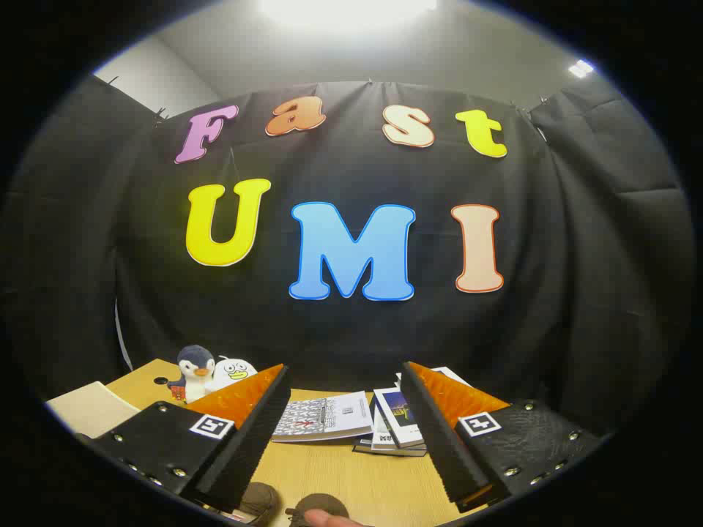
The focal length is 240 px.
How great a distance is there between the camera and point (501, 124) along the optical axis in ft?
2.21

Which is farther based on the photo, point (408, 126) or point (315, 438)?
point (408, 126)

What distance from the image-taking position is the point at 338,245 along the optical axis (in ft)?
2.21

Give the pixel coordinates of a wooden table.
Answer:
(354, 476)

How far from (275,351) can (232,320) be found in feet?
0.59

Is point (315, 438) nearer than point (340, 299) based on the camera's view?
Yes

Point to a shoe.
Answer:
(258, 501)

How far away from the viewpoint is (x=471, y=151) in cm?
68.2

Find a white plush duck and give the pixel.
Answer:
(234, 372)

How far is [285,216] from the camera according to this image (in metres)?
0.69

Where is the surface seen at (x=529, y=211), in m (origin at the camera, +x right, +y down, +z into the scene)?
(0.615, -0.215, 0.647)

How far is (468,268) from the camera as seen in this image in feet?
2.17

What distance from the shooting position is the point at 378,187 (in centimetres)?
68.5

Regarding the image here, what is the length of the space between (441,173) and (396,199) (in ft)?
0.62

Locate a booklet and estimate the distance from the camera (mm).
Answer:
[324, 416], 419 mm

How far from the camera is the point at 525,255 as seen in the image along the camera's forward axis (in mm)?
655

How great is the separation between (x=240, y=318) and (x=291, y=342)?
18.4 cm

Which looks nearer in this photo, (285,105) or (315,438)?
(315,438)

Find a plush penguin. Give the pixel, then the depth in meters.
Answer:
(194, 369), 0.431 meters

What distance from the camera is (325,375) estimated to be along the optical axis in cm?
66.5

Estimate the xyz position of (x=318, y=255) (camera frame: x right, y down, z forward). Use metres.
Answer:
(-0.092, -0.025, 0.675)

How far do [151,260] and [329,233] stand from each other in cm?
71.8
